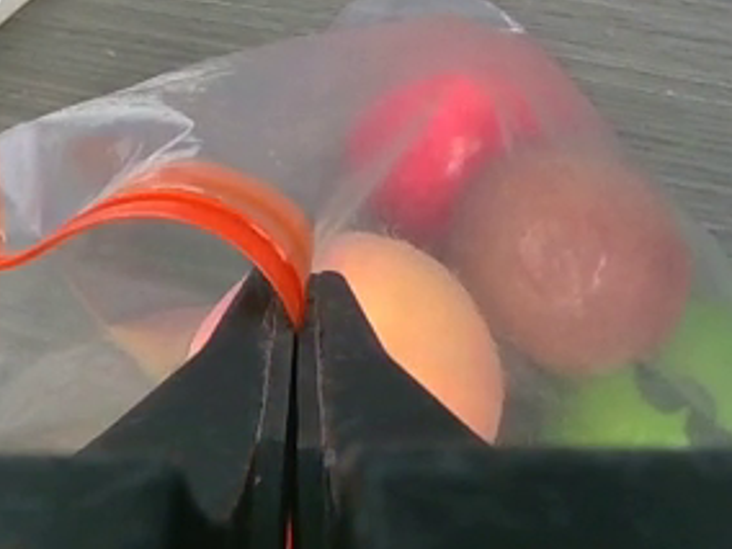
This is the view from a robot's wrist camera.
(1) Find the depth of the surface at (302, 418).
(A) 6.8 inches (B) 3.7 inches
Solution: B
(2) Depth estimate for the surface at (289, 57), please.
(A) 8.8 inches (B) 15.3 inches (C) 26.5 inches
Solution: B
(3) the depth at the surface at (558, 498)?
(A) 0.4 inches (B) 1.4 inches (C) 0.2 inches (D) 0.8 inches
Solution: B
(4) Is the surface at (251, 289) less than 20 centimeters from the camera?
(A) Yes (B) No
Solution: A
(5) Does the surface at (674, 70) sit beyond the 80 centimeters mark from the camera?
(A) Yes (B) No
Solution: B
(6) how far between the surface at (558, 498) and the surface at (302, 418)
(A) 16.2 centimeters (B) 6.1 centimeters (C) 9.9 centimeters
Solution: B
